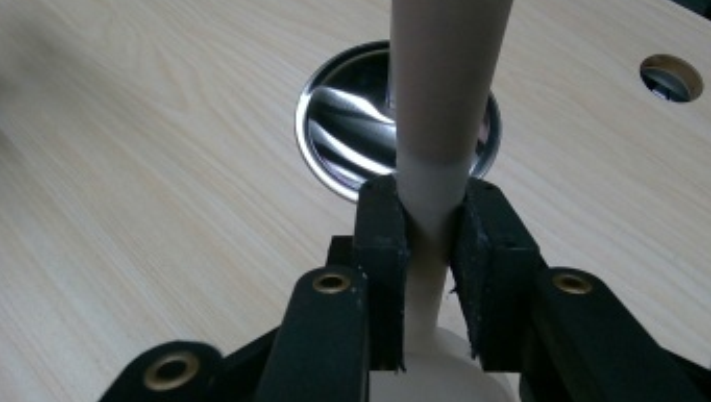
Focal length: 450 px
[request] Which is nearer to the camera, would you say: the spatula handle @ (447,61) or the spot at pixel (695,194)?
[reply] The spatula handle @ (447,61)
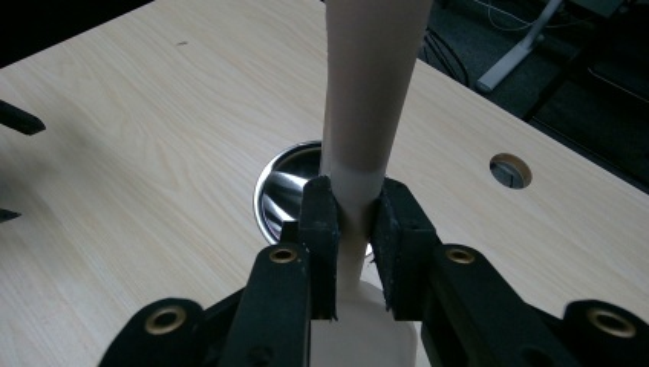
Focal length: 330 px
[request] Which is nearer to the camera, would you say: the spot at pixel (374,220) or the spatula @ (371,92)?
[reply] The spatula @ (371,92)
